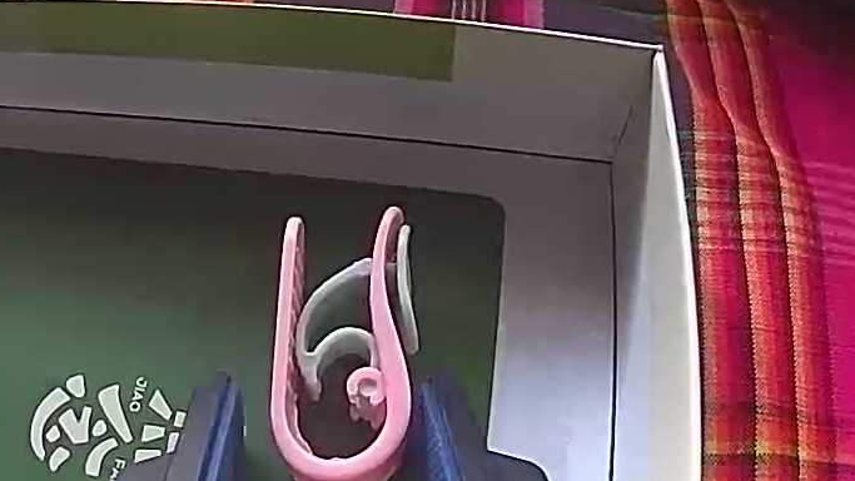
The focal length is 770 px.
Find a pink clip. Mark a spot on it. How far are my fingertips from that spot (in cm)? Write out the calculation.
Where the fingertips would meet: at (328, 416), depth ≈ 12.9 cm
Pink clip: at (378, 390), depth ≈ 11.7 cm
Forward = object depth − fingertip depth = 11.7 − 12.9 = -1.2 cm
Right of the fingertips ≈ 0.8 cm
Down from the fingertips ≈ -0.8 cm
Straight-line distance = √(forward² + right² + down²) = √((-1.2)² + 0.8² + (-0.8)²) = 1.6 cm
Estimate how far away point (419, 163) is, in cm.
15.8
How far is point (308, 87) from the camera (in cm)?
15.2
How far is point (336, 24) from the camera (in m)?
0.14
